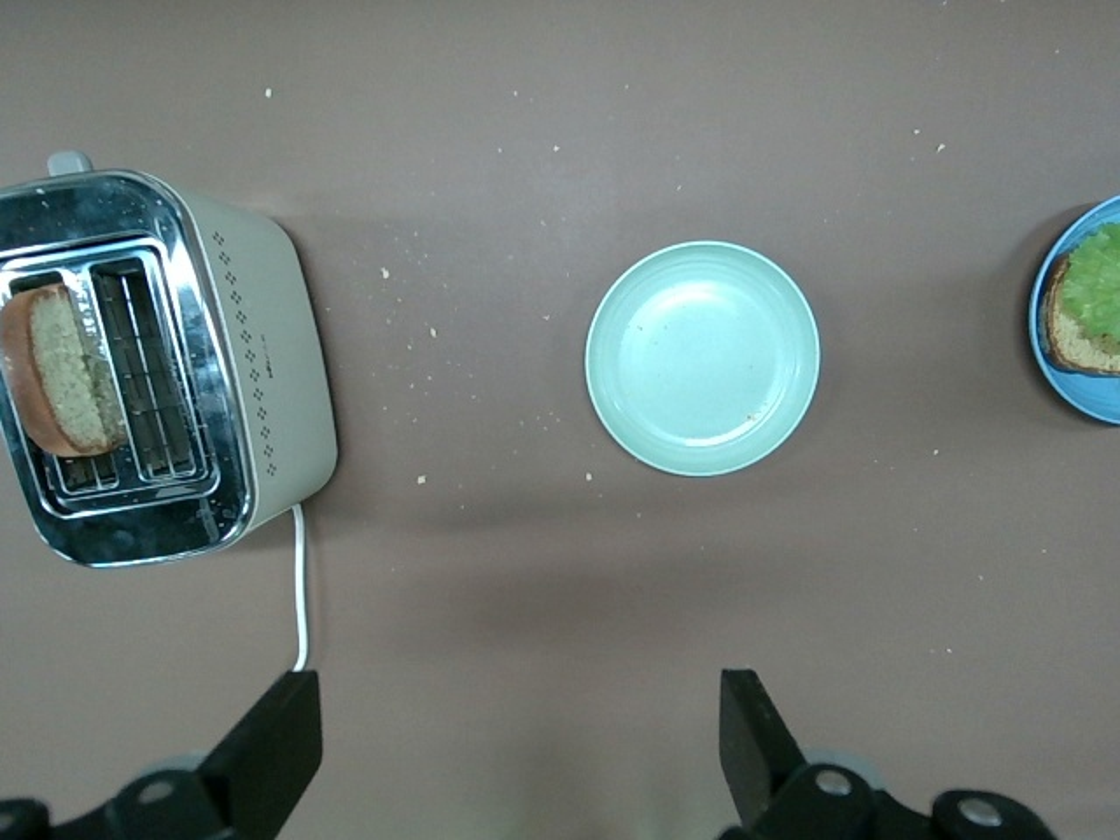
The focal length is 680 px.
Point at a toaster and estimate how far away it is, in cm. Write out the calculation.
Position in the image: (188, 293)
Edges: (125, 170), (189, 555)
Size in pixels = √((189 - 125)² + (555 - 170)²) = 390 px
Real size ≈ 24.2 cm
Distance = focal length · real size / size in pixels = 680 · 24.2 / 390 = 42.2 cm
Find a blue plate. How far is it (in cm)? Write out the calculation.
Position in the image: (702, 340)
Edges: (619, 442), (786, 275)
Size in pixels = √((786 - 619)² + (442 - 275)²) = 236 px
Real size ≈ 19.8 cm
Distance = focal length · real size / size in pixels = 680 · 19.8 / 236 = 57.1 cm
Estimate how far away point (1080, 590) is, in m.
0.622
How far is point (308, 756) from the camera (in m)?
0.143
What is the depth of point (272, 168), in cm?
57.7
